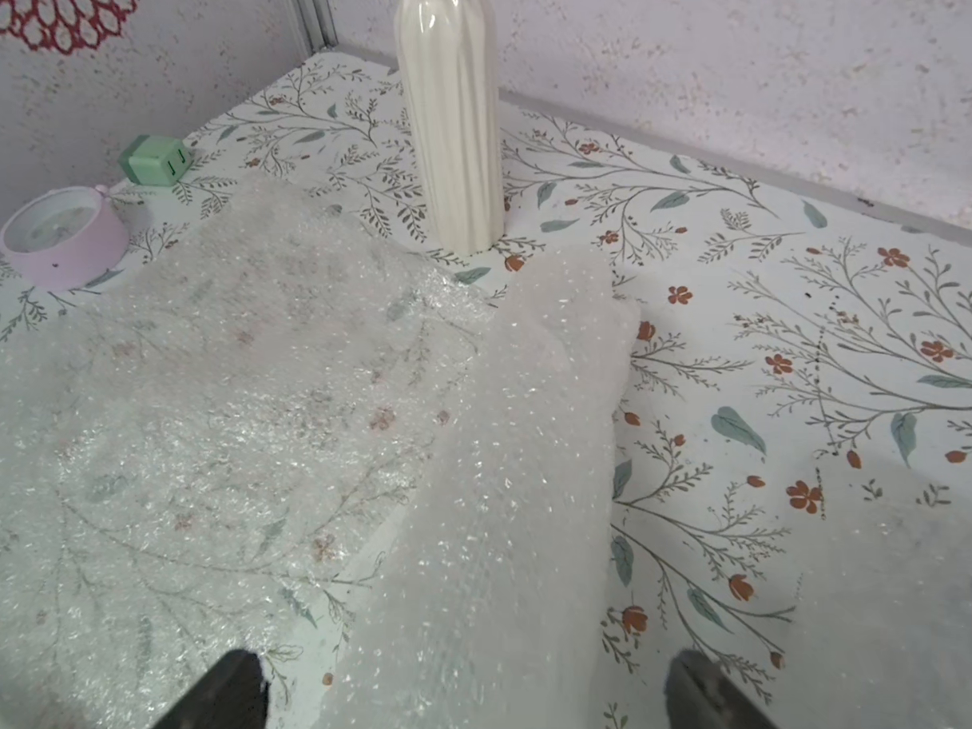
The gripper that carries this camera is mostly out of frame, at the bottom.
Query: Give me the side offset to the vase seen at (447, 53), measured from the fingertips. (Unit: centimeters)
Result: 1.3 centimeters left.
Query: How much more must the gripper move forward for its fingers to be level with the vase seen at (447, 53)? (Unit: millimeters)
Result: Close to 285 millimeters.
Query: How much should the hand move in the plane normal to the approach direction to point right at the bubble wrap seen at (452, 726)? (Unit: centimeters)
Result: Shift 0.5 centimeters left and 7.9 centimeters down.
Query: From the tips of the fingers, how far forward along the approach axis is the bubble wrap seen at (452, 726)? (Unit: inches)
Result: Roughly 1.7 inches ahead of the tips.
